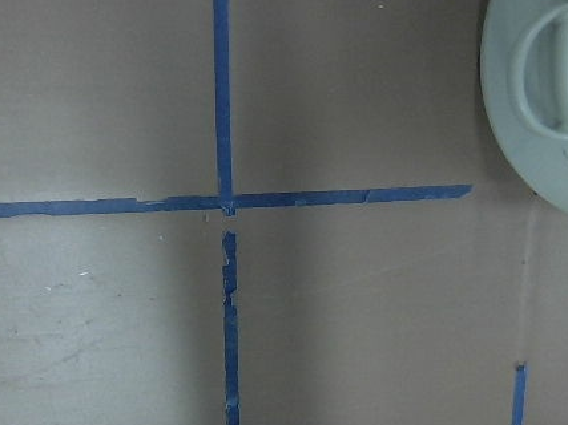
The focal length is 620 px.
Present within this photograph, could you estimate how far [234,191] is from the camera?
1.437 ft

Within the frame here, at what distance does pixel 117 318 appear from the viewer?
43.8 centimetres

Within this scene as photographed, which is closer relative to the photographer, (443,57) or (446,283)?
(443,57)

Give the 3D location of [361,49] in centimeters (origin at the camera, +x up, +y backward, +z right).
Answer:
(11.3, -43.6, 5.4)

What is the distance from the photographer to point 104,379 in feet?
1.46

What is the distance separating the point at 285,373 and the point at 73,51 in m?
0.28

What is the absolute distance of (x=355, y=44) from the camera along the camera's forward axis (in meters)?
0.43

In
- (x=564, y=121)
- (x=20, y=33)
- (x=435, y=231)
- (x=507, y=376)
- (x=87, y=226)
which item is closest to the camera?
(x=564, y=121)

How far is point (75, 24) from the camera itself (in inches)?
15.73

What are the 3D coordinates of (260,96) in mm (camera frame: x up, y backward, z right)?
(80, -429, -17)

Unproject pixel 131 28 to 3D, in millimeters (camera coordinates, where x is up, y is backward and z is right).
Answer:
(120, -406, -100)

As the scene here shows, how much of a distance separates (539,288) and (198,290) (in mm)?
272

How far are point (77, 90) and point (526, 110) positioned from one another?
0.28m

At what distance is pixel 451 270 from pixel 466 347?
0.07 meters

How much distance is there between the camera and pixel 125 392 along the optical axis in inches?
17.70

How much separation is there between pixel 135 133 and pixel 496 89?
249 mm

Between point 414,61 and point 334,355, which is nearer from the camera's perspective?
point 414,61

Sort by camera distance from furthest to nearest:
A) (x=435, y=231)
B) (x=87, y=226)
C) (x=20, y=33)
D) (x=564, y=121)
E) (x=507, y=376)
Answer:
1. (x=507, y=376)
2. (x=435, y=231)
3. (x=87, y=226)
4. (x=20, y=33)
5. (x=564, y=121)

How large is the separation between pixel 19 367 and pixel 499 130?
37.9 cm

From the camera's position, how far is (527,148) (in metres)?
0.41

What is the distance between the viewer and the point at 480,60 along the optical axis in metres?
0.45

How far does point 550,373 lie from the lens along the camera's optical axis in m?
0.51

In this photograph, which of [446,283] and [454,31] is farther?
[446,283]
